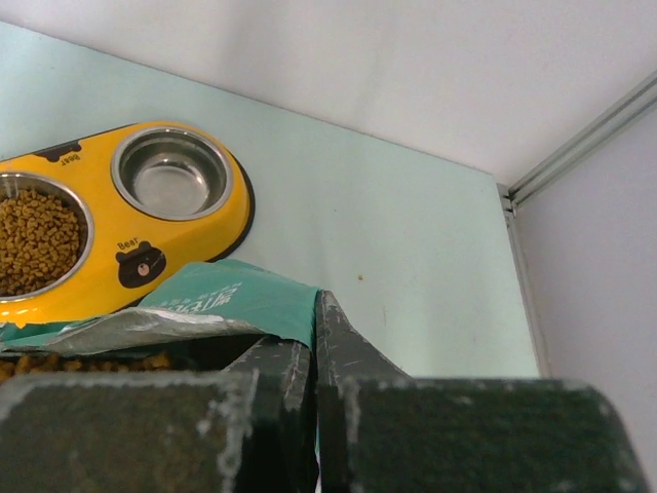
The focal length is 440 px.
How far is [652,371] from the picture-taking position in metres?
0.56

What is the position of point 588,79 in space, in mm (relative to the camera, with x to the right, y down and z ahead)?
(373, -239, 638)

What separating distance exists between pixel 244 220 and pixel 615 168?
55.9 cm

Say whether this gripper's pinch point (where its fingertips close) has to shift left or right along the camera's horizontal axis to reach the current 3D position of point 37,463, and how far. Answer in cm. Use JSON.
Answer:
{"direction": "left", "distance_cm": 1.6}

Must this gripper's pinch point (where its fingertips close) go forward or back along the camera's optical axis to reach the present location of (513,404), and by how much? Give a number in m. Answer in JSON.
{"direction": "back", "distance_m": 0.115}

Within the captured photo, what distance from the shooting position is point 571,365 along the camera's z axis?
2.196ft

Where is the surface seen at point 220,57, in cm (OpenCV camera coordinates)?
(-15.2, -26.5, 61.2)

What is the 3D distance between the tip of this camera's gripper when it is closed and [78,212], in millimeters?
389

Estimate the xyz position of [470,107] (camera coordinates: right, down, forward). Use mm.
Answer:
(218, -214, 683)

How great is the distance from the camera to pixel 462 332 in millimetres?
612

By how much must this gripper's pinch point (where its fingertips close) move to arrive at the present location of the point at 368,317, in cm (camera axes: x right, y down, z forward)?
(5.4, 7.3, 41.4)

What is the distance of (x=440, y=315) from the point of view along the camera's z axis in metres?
0.61

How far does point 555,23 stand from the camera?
0.57 metres

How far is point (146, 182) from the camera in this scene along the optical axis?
52.0cm

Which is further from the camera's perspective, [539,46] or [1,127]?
[539,46]

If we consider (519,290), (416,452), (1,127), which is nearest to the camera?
(416,452)

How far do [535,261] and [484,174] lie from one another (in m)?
0.18

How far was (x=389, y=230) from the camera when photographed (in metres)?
0.65

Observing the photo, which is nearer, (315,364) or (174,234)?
(315,364)

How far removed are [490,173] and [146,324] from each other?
30.98 inches

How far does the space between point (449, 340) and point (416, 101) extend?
1.169 feet

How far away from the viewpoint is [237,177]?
53.8 centimetres

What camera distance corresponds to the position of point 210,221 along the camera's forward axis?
0.49m

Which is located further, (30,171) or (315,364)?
(30,171)

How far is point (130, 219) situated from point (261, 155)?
22.5cm

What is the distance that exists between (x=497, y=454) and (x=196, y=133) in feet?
1.83

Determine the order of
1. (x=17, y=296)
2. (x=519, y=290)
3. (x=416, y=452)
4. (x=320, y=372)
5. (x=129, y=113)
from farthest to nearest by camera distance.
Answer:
(x=519, y=290)
(x=129, y=113)
(x=17, y=296)
(x=320, y=372)
(x=416, y=452)
